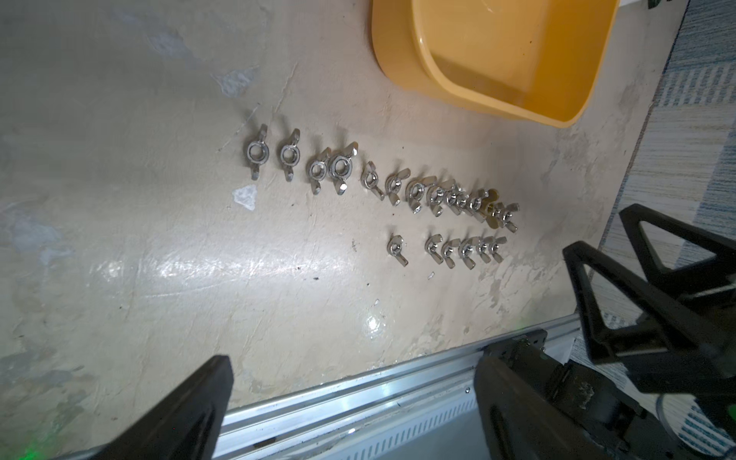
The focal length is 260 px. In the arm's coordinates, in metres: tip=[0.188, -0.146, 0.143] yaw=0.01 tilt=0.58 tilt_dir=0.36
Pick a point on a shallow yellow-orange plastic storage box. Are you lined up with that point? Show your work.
Shallow yellow-orange plastic storage box: pixel (510, 58)
Spot straight below the gripper: (269, 251)
Error right in the picture ≈ 0.267 m
Error up in the picture ≈ 0.157 m
Picture right, in the arm's axes = (cos(yaw), sin(yaw)) = (cos(0.01), sin(0.01)) = (1.000, 0.010)
Picture up, in the arm's axes = (-sin(yaw), cos(yaw)) = (-0.010, 1.000)
Move = error right × picture right + error up × picture up = 0.267 × (1.000, 0.010) + 0.157 × (-0.010, 1.000) = (0.265, 0.160) m
New position = tip + move = (0.188, -0.146) + (0.265, 0.160) = (0.453, 0.014) m
Length of the move = √(0.265² + 0.160²) = 0.310 m
Lined up (within 0.02 m)? 0.310 ≥ 0.02, so no
